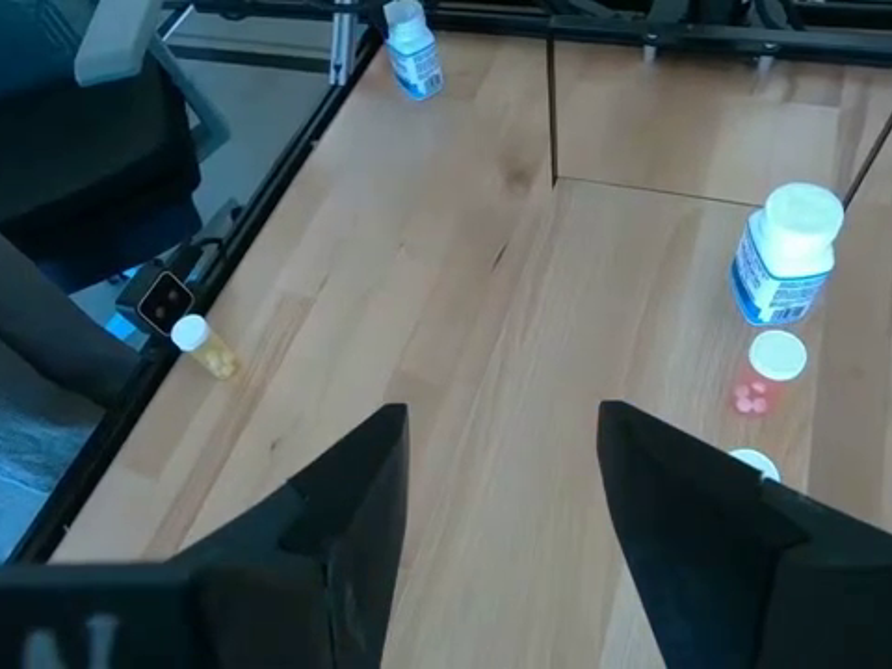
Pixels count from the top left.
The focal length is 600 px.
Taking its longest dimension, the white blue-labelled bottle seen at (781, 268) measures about three inches.
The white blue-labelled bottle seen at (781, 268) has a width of two inches.
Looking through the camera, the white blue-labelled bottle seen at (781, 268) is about thirteen inches away.
